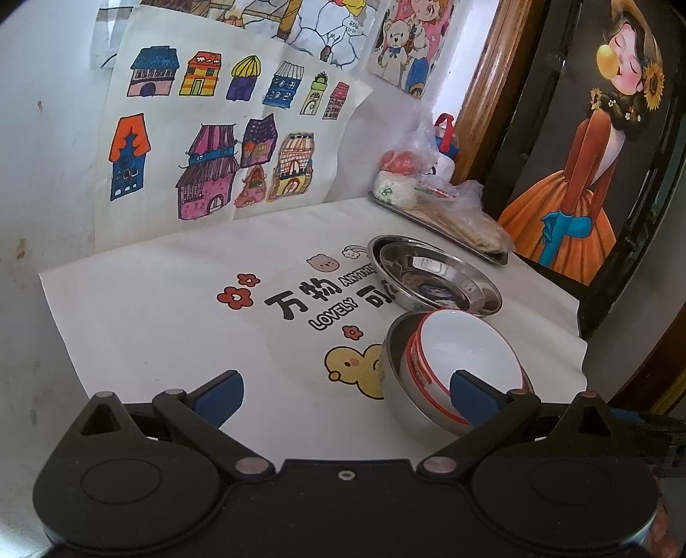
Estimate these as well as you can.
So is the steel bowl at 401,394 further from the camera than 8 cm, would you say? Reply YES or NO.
YES
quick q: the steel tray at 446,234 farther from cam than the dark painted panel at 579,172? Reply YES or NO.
NO
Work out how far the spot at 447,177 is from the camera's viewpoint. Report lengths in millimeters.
652 mm
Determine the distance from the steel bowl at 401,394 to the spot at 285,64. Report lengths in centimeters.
36 cm
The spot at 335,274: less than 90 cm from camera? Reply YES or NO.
YES
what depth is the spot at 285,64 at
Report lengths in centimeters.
30 cm
